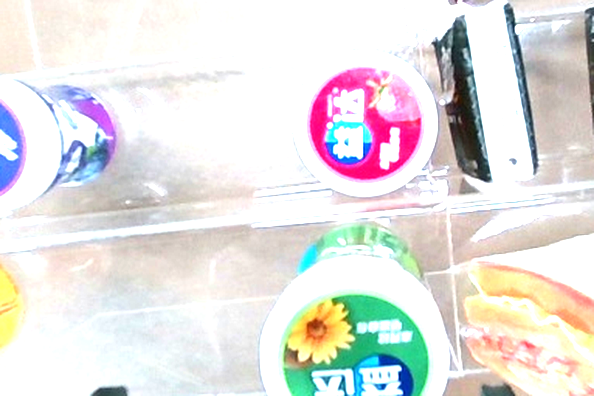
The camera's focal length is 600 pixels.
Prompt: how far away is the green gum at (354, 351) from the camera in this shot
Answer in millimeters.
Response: Around 174 millimetres.

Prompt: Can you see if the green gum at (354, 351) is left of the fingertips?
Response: No

